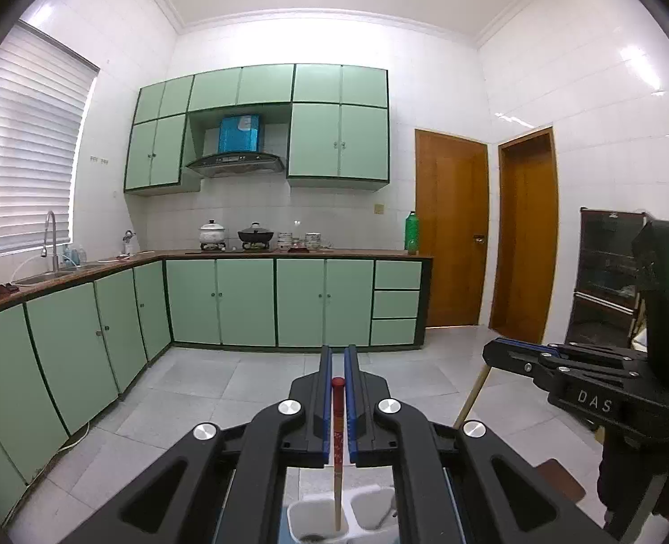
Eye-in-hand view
Prompt: How long would a straight line from the spot at (416, 186) to the spot at (318, 138) be in cm? No need to be exact. Tell me briefly.
Response: ~109 cm

Prompt: Distance of the spot at (416, 186) from the lens in cm? No need to be exact. Tell me briefly.
Response: 250 cm from the camera.

Prompt: 360 cm: is the spot at (318, 138) farther than that from the camera? Reply YES or NO.
Response: NO.

Prompt: For the spot at (154, 452) and the spot at (184, 414), whose distance to the camera is larger? Tell me briefly.
Response: Probably the spot at (184, 414).

Prompt: Is the distance from the camera to the spot at (445, 146) smaller than the distance from the camera to the spot at (531, 356)? Reply YES or NO.
Response: NO.

Prompt: Could you estimate how far the spot at (151, 324) is from the camera in cm? No need to be exact. Answer in a sentence.
Response: That's 168 cm.

Prompt: Measure the straight-line distance from the spot at (445, 146) to the spot at (184, 414). [cm] No need to be exact. Tell me briefly.
Response: ~312 cm

